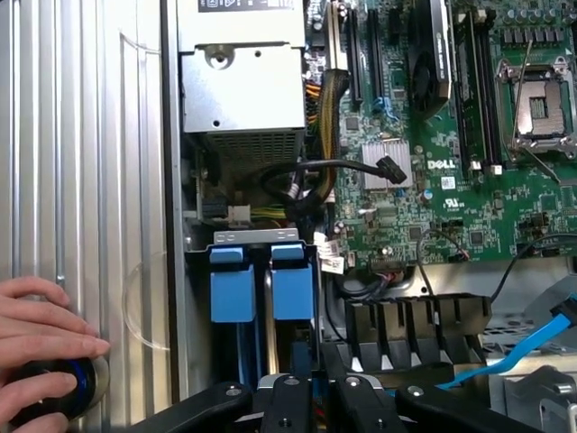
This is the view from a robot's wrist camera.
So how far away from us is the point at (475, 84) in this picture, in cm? 31.2 cm.
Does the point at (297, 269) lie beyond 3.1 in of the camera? Yes.
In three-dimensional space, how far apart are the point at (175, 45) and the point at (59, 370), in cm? 27.5 cm.
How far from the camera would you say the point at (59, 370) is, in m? 0.292 m.
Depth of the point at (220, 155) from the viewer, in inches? 8.7 in.
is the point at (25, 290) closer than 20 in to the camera Yes.
